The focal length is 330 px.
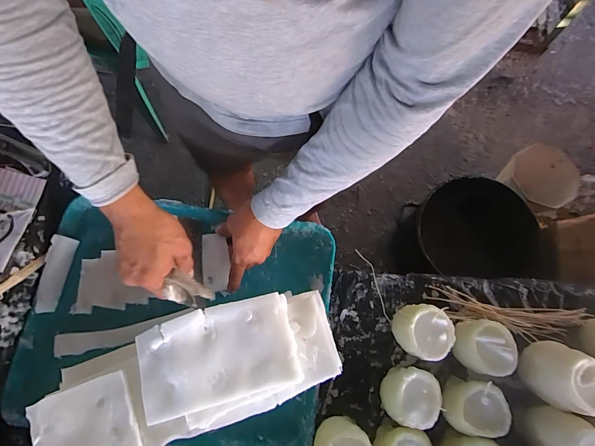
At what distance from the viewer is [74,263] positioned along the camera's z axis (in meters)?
0.534

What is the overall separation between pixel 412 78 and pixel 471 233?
1083 mm

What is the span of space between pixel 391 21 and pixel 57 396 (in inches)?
22.15

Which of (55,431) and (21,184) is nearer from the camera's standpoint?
(55,431)

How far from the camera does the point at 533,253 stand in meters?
0.932

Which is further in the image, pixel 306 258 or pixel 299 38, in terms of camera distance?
pixel 306 258

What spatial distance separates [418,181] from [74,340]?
1126 millimetres

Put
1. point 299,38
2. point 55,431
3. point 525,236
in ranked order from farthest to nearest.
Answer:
point 525,236 > point 55,431 > point 299,38

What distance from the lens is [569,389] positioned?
415mm

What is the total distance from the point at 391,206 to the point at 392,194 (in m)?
0.047

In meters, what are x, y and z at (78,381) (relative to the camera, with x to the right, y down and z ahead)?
(-0.284, 0.207, 0.444)

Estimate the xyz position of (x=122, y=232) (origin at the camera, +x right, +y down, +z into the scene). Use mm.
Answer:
(-199, 11, 386)

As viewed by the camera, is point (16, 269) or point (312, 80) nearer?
point (312, 80)

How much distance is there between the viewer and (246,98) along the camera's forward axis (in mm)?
314

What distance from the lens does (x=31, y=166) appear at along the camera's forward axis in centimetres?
52.4

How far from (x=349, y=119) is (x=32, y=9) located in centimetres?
29.7

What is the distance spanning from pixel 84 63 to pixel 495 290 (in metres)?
0.623

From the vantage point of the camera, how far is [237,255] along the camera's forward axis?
47.0 centimetres

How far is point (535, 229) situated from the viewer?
36.82 inches

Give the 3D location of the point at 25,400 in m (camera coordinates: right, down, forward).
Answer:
(-0.381, 0.249, 0.480)

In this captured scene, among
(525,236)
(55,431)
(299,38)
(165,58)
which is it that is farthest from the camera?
(525,236)

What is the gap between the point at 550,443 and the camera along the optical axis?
42.6 centimetres

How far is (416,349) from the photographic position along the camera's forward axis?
17.73 inches
